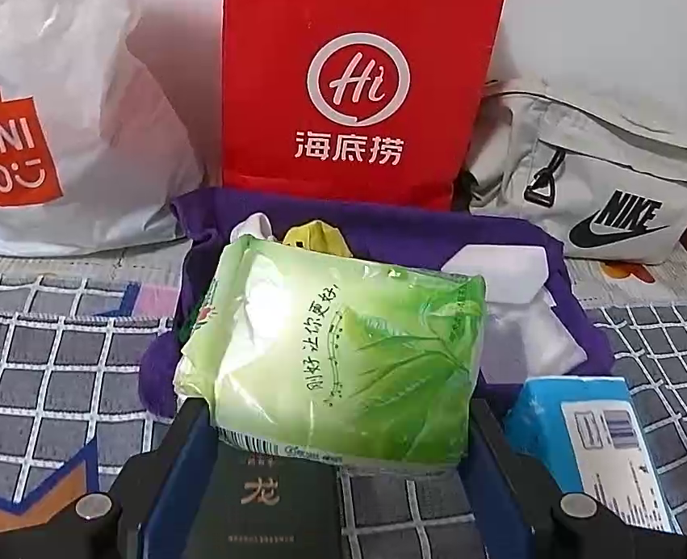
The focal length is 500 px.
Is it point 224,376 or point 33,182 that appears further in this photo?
point 33,182

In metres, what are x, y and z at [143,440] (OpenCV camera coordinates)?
(-0.131, 0.105, 0.294)

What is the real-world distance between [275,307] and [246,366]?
17 millimetres

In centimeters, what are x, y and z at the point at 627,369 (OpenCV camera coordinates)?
(26.3, 8.3, 40.1)

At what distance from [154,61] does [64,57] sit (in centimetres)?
20.5

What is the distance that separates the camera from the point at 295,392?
4.38 inches

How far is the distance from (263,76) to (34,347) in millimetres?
285

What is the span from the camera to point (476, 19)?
1.187 feet

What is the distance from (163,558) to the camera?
73mm

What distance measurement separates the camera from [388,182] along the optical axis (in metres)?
0.46

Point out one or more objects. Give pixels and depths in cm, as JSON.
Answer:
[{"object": "green tissue pack", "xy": [342, 359], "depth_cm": 11.4}, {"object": "dark box", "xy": [262, 530], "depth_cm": 21.2}]

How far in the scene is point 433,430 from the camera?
0.11m

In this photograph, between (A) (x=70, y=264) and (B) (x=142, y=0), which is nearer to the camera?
(B) (x=142, y=0)

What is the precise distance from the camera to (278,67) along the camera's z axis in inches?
14.82

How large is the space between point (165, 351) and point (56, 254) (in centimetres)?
18.2

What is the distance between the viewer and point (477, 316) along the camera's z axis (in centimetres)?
12.0

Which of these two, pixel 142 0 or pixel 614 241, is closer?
pixel 142 0

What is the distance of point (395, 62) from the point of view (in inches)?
15.00
